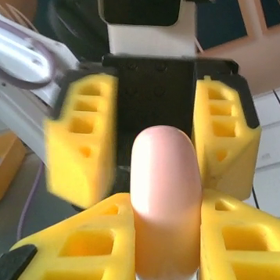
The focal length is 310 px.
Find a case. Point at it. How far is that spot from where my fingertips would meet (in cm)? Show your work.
Where the fingertips would meet: pixel (166, 211), depth ≈ 9.3 cm
Case: pixel (163, 172), depth ≈ 8.1 cm
Forward = object depth - fingertip depth = 8.1 - 9.3 = -1.2 cm
Right of the fingertips ≈ -0.1 cm
Down from the fingertips ≈ -1.5 cm
Distance = sqrt(forward^2 + right^2 + down^2) = sqrt((-1.2)^2 + (-0.1)^2 + (-1.5)^2) = 1.9 cm
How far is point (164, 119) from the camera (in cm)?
17.7
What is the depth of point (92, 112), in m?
0.130
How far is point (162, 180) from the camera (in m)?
0.080
